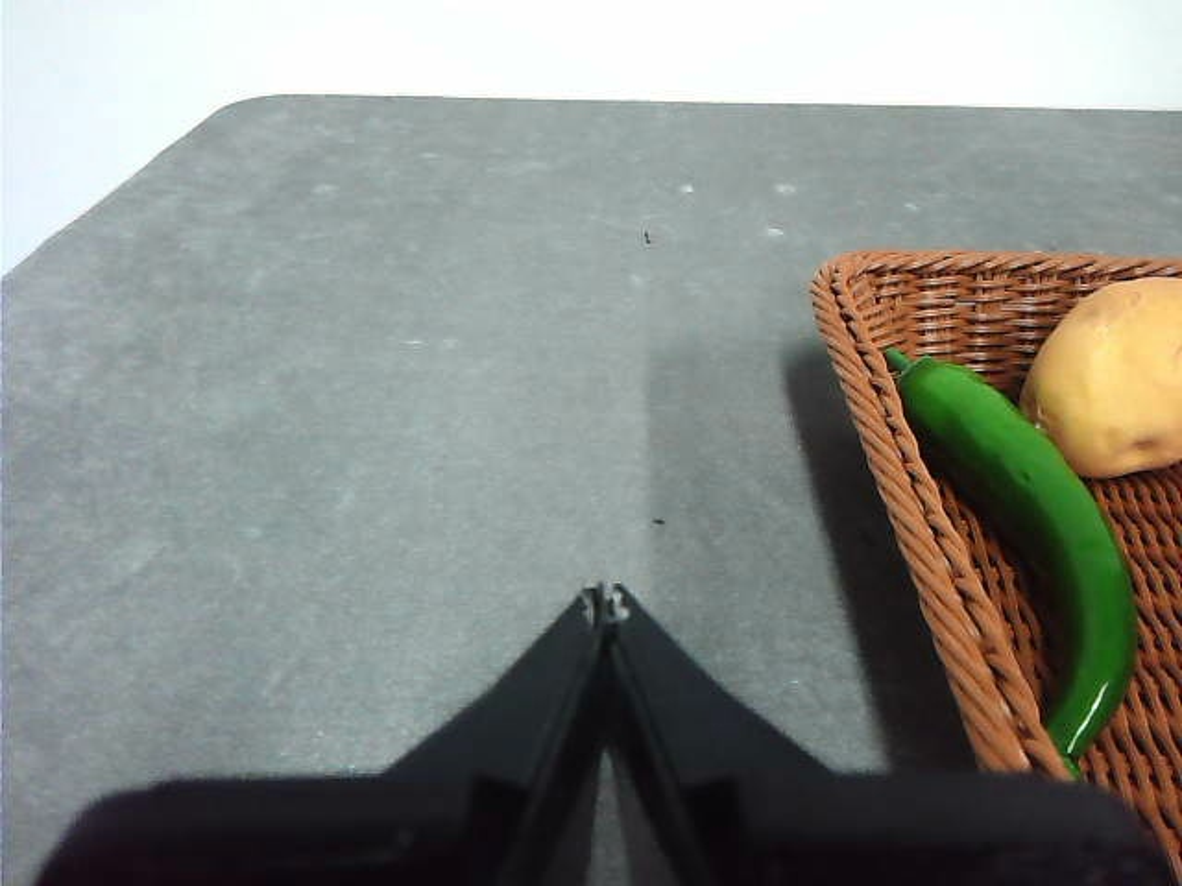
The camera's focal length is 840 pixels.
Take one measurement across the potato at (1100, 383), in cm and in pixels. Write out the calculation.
True size ~ 6.8 cm
Edge pixels: (1100, 288), (1100, 477)
Apparent size = 477 - 288 = 189 px
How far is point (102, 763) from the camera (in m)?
0.225
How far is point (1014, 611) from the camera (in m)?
0.257
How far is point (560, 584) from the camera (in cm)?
27.8
